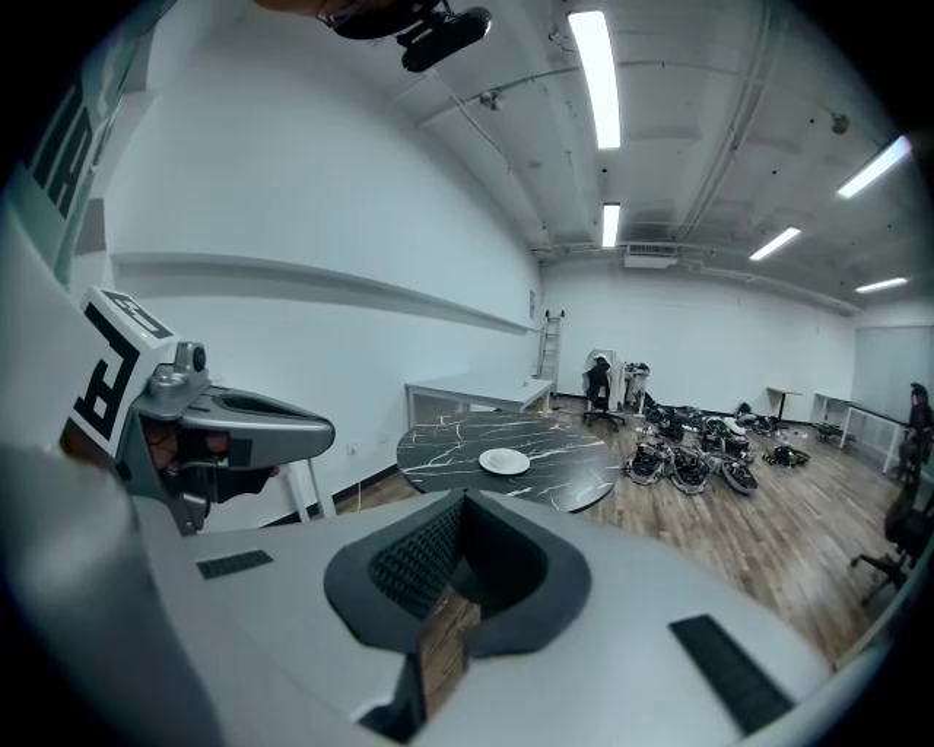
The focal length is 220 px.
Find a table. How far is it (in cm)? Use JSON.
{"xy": [440, 445], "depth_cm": 76.5}
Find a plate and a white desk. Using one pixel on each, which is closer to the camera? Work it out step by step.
Plate: pixel (507, 463), depth ~ 64.5 cm
White desk: pixel (467, 393), depth ~ 150.3 cm
Depths: 64.5 < 150.3
Closer: plate
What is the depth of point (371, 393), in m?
1.494
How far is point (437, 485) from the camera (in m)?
0.535
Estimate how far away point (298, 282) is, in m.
0.977
